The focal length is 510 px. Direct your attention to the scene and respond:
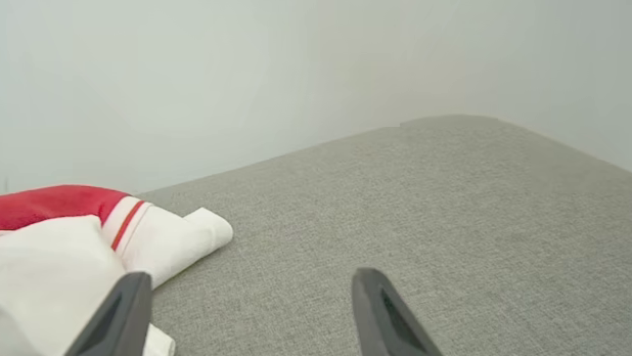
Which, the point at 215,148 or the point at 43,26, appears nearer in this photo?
the point at 43,26

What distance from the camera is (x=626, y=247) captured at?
0.893ft

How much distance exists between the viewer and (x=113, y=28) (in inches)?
19.83

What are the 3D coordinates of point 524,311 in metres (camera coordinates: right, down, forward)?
(0.096, 0.062, 0.235)

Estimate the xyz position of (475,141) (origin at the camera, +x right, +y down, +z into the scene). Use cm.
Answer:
(12.8, -2.8, 42.4)

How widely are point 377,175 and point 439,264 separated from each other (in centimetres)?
12.0

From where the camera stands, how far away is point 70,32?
19.40 inches

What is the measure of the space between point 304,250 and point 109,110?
1.107 ft

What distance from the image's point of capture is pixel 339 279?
266 millimetres

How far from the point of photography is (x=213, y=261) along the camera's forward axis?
0.297m

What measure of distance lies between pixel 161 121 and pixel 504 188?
0.366 metres

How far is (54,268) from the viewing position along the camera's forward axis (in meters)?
0.213

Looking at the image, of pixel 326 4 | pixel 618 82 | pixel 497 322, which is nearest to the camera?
pixel 497 322

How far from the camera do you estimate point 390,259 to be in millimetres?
279

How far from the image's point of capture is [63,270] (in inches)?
8.47

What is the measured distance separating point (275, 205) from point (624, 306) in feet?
0.690

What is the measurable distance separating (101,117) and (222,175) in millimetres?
188

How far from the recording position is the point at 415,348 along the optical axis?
8.8cm

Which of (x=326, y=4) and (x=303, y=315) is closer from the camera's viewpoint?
(x=303, y=315)

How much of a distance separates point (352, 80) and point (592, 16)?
319 mm

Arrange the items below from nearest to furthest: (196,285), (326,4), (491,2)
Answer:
(196,285) → (326,4) → (491,2)

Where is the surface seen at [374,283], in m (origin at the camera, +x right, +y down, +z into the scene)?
(0.012, 0.022, 0.102)

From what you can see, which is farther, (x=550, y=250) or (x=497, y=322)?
(x=550, y=250)
